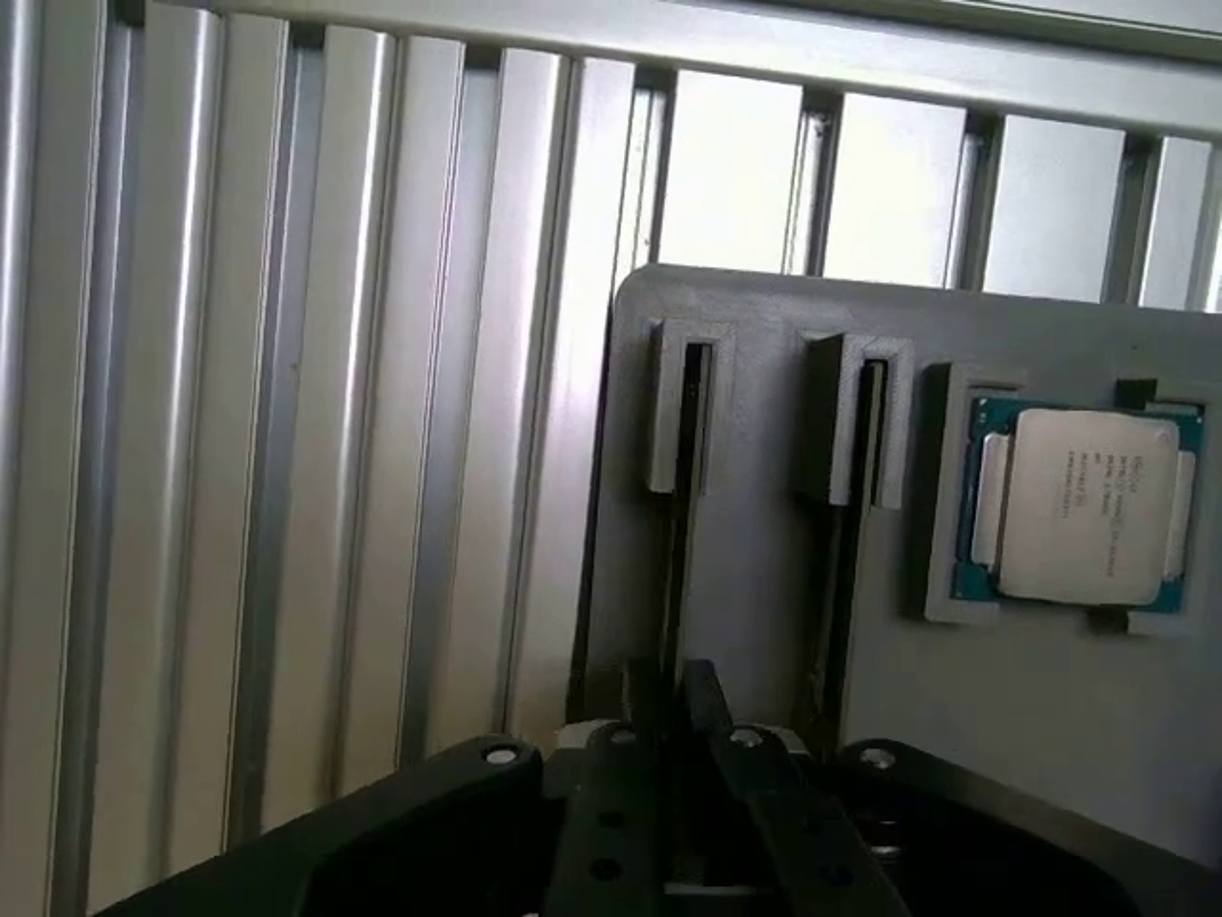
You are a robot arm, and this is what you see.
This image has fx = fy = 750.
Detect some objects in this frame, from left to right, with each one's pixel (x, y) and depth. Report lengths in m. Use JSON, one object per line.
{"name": "silver computer processor", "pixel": [1091, 495], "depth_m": 0.163}
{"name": "gray plastic tray", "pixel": [1121, 728], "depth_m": 0.181}

